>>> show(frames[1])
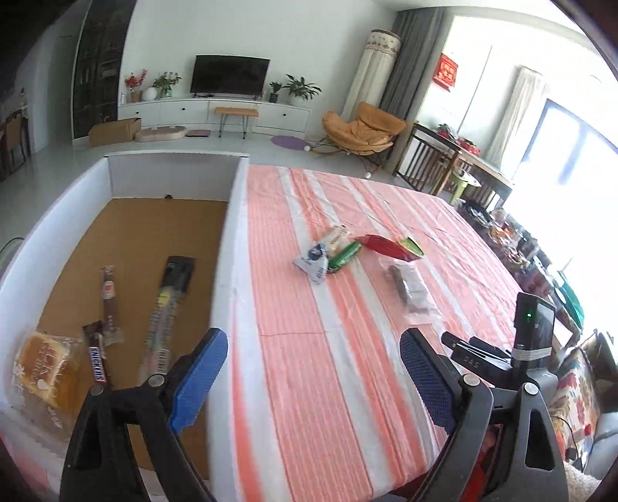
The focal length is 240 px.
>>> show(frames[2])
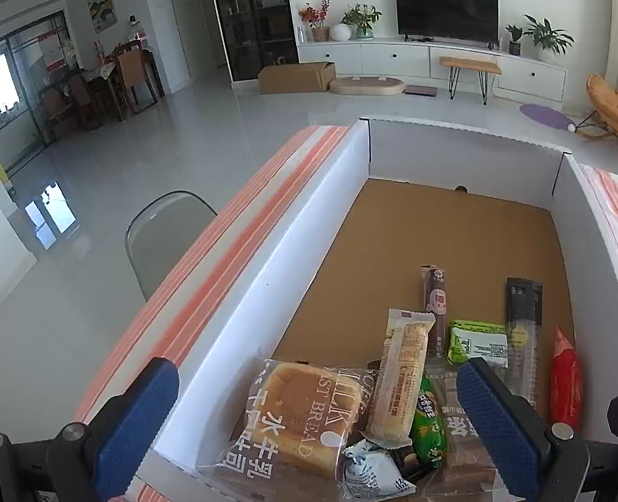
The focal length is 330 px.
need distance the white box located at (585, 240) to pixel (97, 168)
118.9 in.
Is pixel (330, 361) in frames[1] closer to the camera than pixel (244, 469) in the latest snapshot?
No.
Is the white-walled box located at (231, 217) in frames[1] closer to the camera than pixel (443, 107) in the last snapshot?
Yes.
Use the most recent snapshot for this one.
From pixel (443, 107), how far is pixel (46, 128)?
185.6 in.
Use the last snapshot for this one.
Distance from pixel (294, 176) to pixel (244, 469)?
16.3 in.
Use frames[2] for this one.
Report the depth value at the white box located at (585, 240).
10.0 in.
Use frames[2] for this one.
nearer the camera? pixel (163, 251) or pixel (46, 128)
Pixel (163, 251).
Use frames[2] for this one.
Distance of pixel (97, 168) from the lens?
91.5 in.
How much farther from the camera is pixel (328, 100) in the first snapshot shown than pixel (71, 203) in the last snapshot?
18.4 in.
